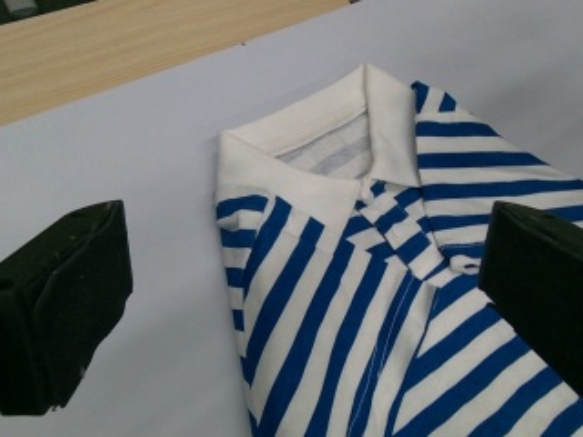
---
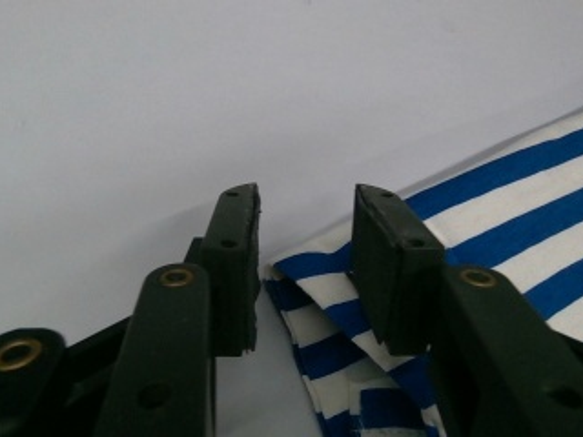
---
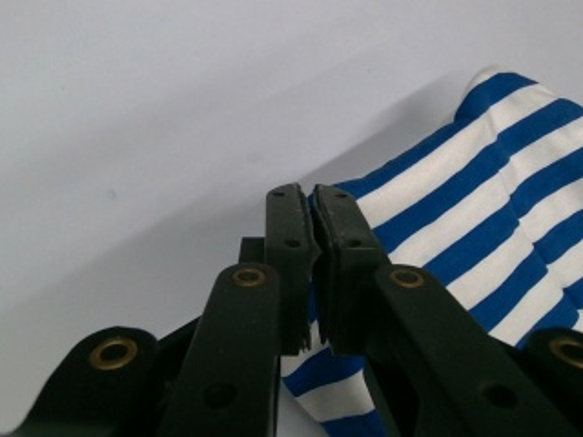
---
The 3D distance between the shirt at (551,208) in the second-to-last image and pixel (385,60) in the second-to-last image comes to 82 millimeters.
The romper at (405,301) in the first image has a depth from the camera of 195 millimeters.
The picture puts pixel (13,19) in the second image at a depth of 141 millimeters.
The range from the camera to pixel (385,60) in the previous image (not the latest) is 158 millimeters.
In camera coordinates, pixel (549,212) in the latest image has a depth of 168 millimeters.
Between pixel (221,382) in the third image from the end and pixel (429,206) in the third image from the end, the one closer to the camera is pixel (221,382) in the third image from the end.
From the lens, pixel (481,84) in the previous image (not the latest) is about 160 millimeters away.
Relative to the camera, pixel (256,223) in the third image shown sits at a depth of 145 millimeters.
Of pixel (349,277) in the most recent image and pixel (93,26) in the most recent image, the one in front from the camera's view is pixel (349,277) in the most recent image.
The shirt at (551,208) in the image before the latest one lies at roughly 139 millimeters from the camera.
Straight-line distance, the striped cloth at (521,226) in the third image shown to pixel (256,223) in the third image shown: 109 millimeters.
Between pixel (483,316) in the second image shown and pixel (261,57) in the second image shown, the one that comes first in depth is pixel (483,316) in the second image shown.
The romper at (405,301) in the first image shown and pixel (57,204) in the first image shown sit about 178 millimeters from each other.
